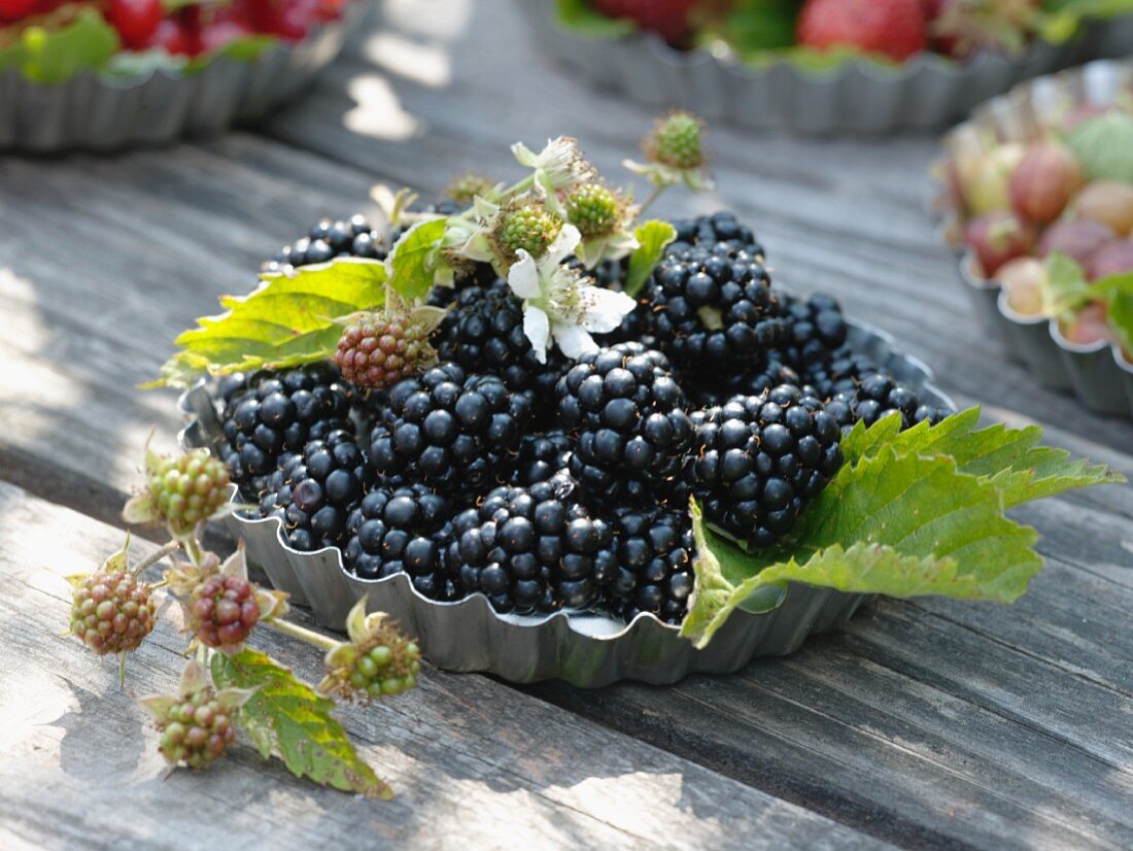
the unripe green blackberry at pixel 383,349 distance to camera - 0.304m
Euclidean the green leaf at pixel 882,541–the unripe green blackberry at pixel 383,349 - 0.084m
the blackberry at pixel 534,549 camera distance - 0.287m
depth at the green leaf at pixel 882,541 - 0.293m
